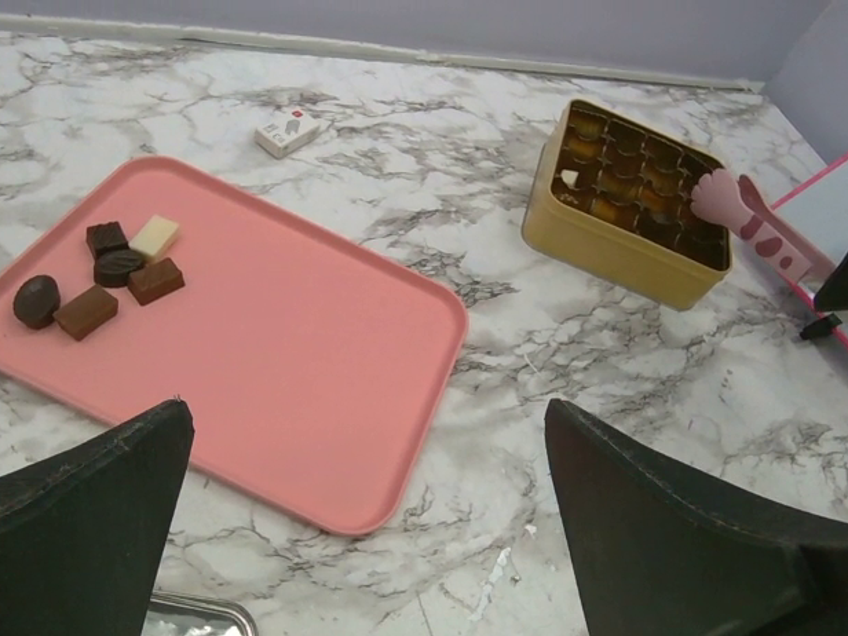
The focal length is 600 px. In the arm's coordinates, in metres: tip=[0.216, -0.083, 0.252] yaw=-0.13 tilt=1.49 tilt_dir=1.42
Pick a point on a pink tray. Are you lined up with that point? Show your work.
Pink tray: pixel (302, 343)
Spot straight below the gripper: (282, 610)
Offset right in the picture: about -0.004 m
Offset up in the picture: about 0.181 m
Picture right, in the arm's axes = (cos(yaw), sin(yaw)) = (cos(-0.13), sin(-0.13)) = (0.992, -0.130)
Picture up, in the arm's axes = (-sin(yaw), cos(yaw)) = (0.130, 0.992)
Move = offset right * picture right + offset up * picture up = -0.004 * (0.992, -0.130) + 0.181 * (0.130, 0.992) = (0.020, 0.180) m
Target = tip + move = (0.216, -0.083) + (0.020, 0.180) = (0.236, 0.097) m
Length of the move = sqrt(0.020^2 + 0.180^2) = 0.181 m
Lined up (within 0.02 m)? 0.181 >= 0.02, so no
